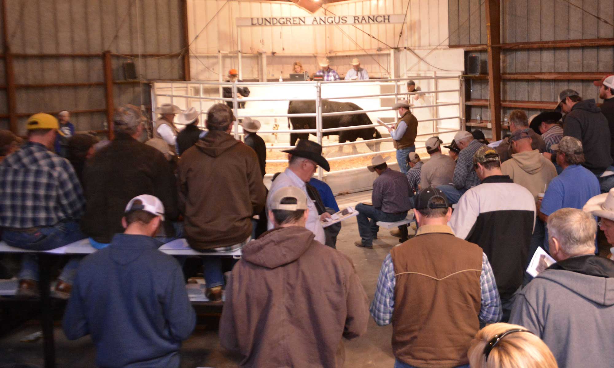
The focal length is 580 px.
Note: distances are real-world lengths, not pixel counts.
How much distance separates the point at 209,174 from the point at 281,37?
1449cm

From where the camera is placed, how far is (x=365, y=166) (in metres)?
10.7

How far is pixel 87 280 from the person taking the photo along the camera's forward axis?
256 centimetres

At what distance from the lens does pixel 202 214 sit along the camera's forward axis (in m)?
3.73

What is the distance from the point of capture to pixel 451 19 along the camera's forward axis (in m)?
13.5

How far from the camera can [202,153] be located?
12.3 feet

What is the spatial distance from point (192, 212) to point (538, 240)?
2938 millimetres

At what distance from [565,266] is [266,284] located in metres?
1.19

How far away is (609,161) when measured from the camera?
5.58m

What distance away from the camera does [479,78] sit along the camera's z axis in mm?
12664

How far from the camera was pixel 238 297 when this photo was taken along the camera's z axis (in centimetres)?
240

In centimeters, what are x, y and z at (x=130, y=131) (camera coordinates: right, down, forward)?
(-113, -34, 370)

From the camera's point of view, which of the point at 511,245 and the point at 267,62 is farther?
the point at 267,62

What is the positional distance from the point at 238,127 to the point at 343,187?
13.0 ft

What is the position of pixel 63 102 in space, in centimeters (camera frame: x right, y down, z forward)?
(-553, -185, 1307)

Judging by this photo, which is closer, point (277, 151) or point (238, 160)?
point (238, 160)

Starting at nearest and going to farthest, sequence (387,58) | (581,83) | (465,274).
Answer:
1. (465,274)
2. (581,83)
3. (387,58)

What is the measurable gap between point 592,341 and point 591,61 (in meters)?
9.33

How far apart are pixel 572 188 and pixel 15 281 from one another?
4.07m

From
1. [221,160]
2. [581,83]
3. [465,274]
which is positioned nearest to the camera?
[465,274]

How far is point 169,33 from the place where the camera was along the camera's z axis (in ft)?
49.4

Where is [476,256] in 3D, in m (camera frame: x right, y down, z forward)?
(0.76, 0.32, 2.58)

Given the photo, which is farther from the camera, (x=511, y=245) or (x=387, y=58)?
(x=387, y=58)
